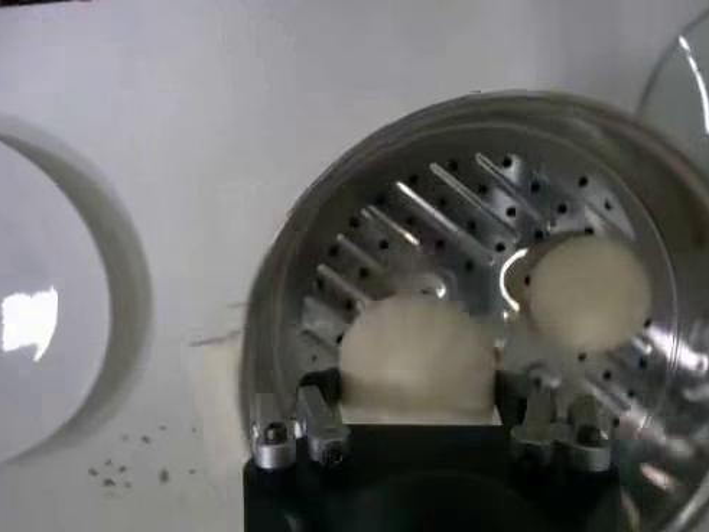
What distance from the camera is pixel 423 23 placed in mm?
443

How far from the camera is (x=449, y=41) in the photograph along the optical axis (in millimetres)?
445

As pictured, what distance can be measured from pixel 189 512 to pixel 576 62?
0.595m

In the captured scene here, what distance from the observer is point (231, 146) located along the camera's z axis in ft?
1.502

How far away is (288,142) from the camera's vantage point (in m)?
0.457

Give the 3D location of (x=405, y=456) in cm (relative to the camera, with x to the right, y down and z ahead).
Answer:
(1.6, 5.9, 14.6)

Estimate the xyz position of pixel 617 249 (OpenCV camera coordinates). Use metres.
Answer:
(0.162, -0.010, 0.281)

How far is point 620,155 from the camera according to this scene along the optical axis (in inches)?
10.80

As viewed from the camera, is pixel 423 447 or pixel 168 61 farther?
pixel 168 61

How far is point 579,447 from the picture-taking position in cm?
13.8

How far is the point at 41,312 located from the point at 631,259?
50.3 cm

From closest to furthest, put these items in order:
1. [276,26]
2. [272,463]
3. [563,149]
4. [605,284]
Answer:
[272,463] → [605,284] → [563,149] → [276,26]

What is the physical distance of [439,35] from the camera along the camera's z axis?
0.444 m

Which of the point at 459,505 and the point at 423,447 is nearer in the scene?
the point at 459,505

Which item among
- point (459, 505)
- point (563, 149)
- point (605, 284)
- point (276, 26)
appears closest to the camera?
point (459, 505)

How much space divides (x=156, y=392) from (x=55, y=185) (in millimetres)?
211

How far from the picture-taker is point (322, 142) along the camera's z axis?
457mm

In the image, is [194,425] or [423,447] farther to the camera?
[194,425]

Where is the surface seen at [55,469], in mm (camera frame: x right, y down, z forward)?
(-298, 204, 500)

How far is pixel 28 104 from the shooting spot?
1.489 ft

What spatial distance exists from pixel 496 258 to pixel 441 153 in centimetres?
7.8

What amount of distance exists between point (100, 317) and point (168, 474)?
17.6cm

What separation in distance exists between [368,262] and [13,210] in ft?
1.141
